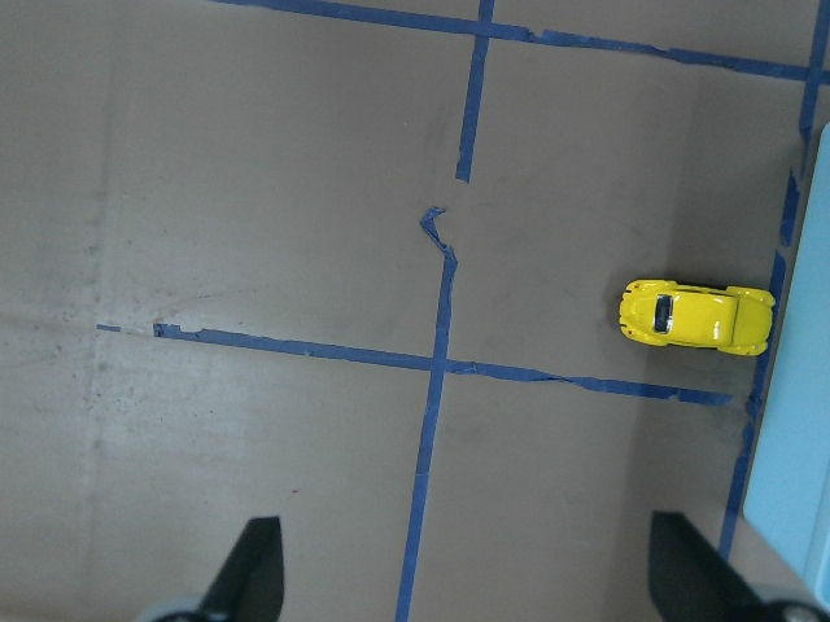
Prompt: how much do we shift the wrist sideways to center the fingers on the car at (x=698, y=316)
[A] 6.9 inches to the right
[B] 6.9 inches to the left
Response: [A]

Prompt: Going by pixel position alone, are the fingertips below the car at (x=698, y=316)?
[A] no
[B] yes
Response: [B]

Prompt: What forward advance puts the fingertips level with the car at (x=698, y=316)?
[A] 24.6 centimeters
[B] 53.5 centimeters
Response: [A]

